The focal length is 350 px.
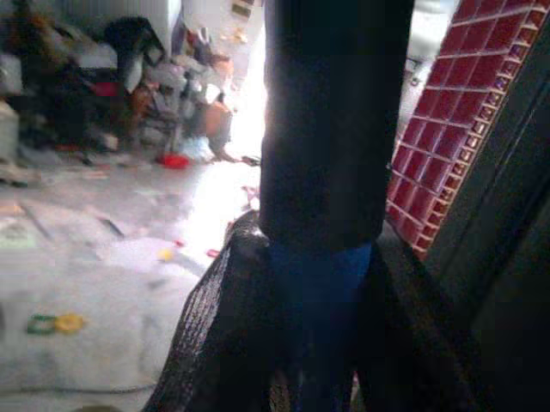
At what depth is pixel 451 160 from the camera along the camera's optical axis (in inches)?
17.87

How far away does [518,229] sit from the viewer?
432 millimetres

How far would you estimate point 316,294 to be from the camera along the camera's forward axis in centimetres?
6.4

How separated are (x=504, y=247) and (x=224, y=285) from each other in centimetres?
48.8

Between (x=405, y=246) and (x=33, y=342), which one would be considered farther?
(x=33, y=342)

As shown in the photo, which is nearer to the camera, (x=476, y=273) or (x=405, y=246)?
(x=405, y=246)

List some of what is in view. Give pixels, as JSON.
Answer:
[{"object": "pale floor", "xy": [102, 257]}, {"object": "black-and-blue handle", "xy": [325, 215]}]

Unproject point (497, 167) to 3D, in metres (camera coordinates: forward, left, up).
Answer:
(0.424, -0.269, 0.043)

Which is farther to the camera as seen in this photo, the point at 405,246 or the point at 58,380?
the point at 58,380

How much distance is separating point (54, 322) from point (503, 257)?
3.487ft

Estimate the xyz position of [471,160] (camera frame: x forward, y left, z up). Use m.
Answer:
(0.437, -0.245, 0.053)

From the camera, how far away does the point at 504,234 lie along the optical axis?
0.441 m

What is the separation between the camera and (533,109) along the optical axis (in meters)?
0.386

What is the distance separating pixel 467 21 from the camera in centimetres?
46.8

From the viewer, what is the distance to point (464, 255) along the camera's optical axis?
1.539 feet

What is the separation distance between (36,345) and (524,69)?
44.24 inches

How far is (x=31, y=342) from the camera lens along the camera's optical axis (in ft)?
2.888
